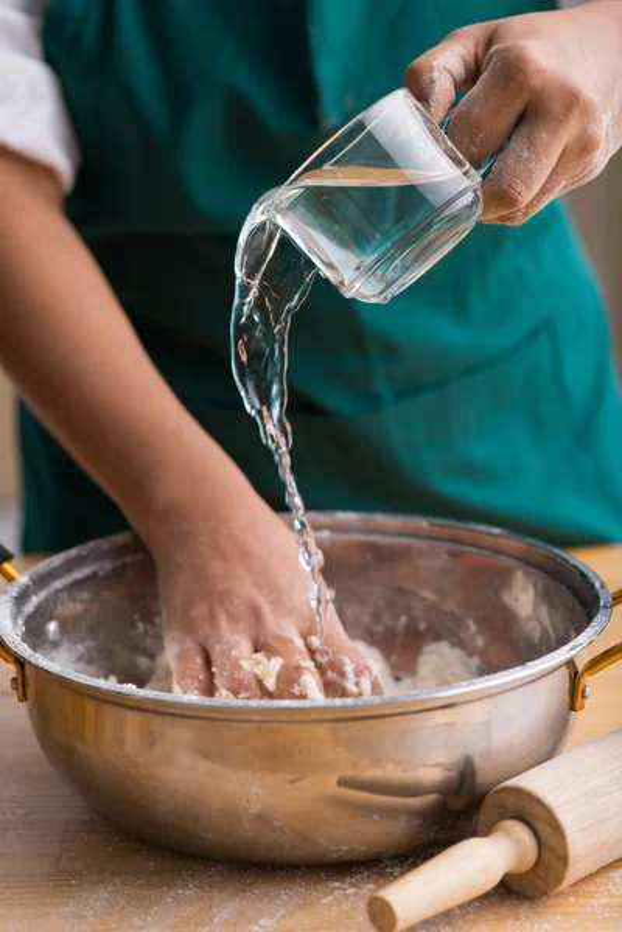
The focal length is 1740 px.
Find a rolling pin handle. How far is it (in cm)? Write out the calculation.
Location: (454, 876)
Edges: (372, 920), (535, 836)
Size in the image = sqrt((535 - 372)**2 + (920 - 836)**2) = 183 px
Physical size ~ 8.5 cm
Depth = focal length * physical size / size in the image = 1740 * 8.5 / 183 = 80.8 cm
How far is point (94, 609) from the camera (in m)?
1.087
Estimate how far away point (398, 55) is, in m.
1.190
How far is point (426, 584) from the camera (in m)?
1.128
